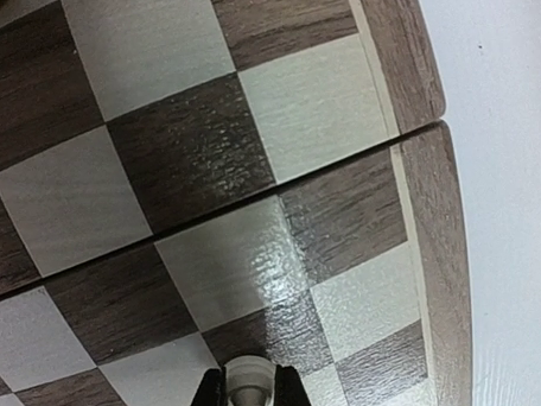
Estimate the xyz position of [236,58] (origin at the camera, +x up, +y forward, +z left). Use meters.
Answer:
(0.031, 0.083, 0.007)

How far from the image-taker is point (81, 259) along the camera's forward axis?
88 mm

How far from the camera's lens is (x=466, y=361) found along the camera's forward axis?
134mm

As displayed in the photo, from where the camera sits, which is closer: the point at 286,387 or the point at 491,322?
the point at 286,387

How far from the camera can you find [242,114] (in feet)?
0.29

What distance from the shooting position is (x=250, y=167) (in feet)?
0.30

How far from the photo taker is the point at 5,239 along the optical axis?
3.22 inches

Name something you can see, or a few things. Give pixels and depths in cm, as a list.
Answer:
- cream-white pawn (249,399): 9.3 cm

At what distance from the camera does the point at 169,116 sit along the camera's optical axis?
84mm

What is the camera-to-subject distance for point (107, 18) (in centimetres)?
7.4

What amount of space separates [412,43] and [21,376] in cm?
13.9

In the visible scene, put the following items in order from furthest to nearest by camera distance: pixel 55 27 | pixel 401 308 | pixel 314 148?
pixel 401 308 > pixel 314 148 > pixel 55 27

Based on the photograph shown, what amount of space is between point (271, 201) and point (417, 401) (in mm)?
101

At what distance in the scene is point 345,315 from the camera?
0.11 meters

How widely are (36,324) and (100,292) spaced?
0.070 ft

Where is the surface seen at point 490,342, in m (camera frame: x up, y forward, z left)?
(-0.070, 0.173, -0.109)

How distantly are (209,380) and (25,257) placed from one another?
52 millimetres

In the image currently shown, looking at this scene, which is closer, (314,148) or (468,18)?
(314,148)
